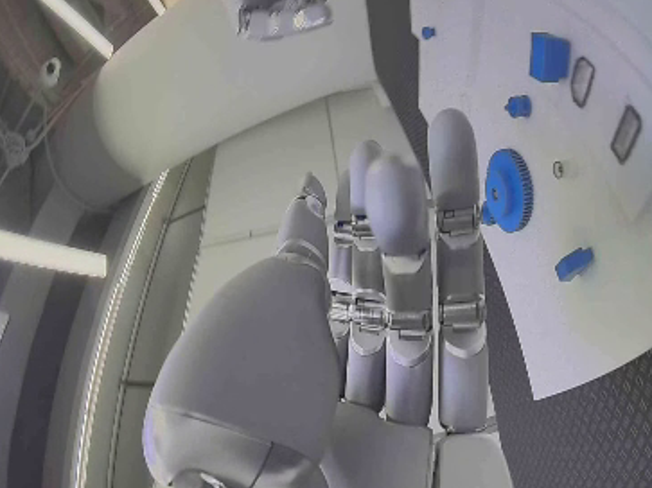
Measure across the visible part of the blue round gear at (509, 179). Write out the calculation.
True size ≈ 5.6 cm
Edges: (509, 149), (509, 232)
Size in the image = 232 − 149 = 83 px
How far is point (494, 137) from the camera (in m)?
0.171
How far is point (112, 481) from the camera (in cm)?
98.2
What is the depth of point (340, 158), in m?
1.205
